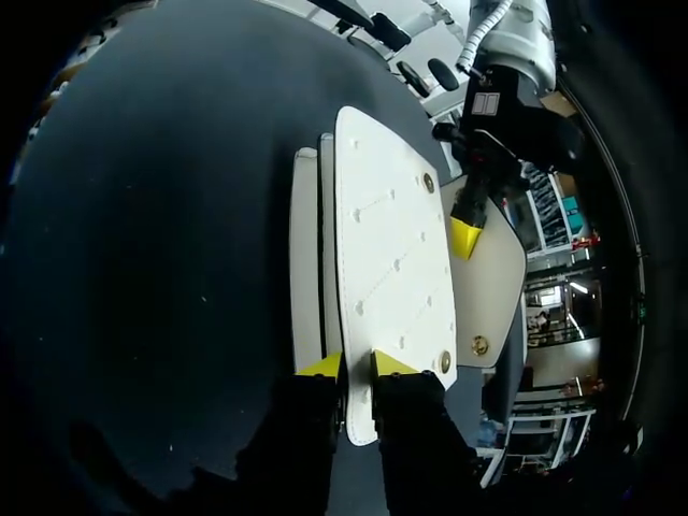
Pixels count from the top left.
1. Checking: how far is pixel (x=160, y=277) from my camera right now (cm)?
About 9.4 centimeters from the camera.
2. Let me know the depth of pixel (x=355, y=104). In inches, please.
About 10.6 inches from the camera.
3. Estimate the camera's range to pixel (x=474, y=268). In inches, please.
Roughly 7.7 inches from the viewpoint.
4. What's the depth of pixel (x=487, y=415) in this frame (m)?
Estimated at 0.813 meters.
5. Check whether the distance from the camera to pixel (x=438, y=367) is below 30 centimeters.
yes
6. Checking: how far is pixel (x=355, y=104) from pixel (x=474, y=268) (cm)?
I'd say 27.3 centimeters.
